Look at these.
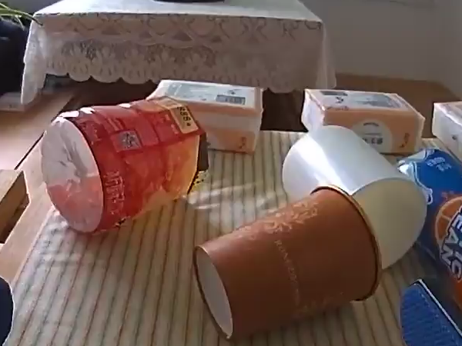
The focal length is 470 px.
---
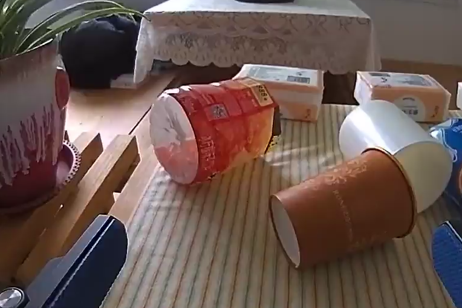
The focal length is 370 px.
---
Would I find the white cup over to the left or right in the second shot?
right
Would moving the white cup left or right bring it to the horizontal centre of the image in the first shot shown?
left
